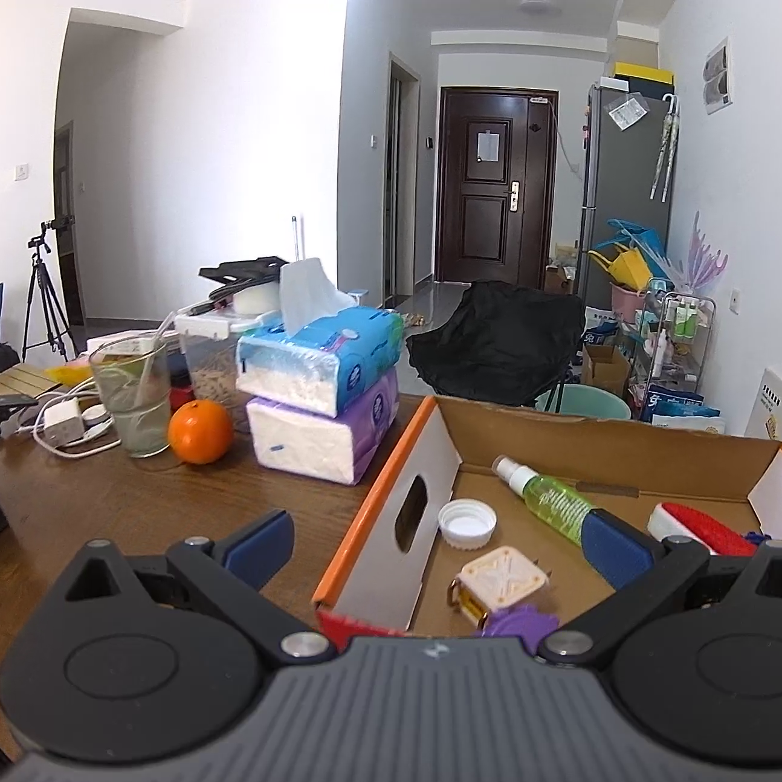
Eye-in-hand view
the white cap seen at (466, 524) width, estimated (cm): 4.1
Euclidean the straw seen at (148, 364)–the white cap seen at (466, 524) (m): 0.323
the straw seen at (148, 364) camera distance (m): 0.363
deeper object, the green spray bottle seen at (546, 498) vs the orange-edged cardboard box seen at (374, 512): green spray bottle
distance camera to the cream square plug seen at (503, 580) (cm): 24.5
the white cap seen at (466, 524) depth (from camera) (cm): 31.8
